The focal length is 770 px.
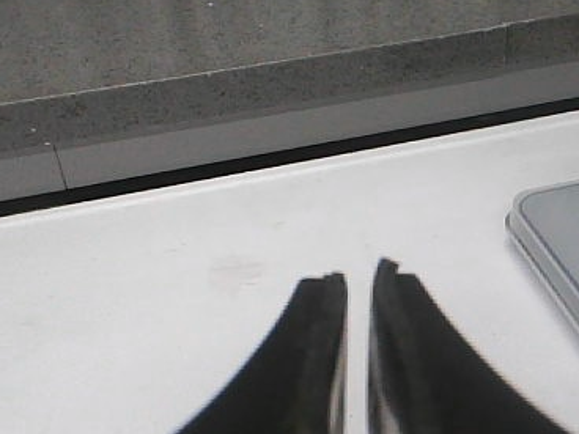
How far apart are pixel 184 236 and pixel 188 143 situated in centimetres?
8.7

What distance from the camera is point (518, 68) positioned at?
2.116 feet

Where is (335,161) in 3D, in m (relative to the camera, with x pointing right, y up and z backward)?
(0.039, 0.047, -0.651)

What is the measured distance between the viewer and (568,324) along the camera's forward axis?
0.466m

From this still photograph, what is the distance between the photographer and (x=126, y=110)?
605mm

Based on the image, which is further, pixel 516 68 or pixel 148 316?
pixel 516 68

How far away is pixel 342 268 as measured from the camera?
0.536m

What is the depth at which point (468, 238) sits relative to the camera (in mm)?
547

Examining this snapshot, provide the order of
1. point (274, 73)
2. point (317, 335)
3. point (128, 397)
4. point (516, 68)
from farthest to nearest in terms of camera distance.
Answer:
point (516, 68)
point (274, 73)
point (128, 397)
point (317, 335)

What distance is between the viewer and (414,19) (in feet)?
2.111

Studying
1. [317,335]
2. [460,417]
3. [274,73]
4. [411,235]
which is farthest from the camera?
[274,73]

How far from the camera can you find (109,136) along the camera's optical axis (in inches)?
24.27

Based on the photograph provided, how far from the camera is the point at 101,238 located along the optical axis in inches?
23.55

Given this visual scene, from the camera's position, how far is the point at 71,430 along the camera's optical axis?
1.481 feet

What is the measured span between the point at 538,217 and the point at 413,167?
0.151 metres

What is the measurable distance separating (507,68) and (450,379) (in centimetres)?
60.1

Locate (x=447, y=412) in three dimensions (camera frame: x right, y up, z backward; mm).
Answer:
(15, -19, -76)

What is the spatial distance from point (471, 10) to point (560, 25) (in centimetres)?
7.7

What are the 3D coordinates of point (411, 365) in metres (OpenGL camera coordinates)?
(0.013, -0.016, -0.086)

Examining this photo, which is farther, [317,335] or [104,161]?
[104,161]

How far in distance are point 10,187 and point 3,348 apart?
6.47 inches

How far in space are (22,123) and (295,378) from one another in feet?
1.831

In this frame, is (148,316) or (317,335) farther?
(148,316)
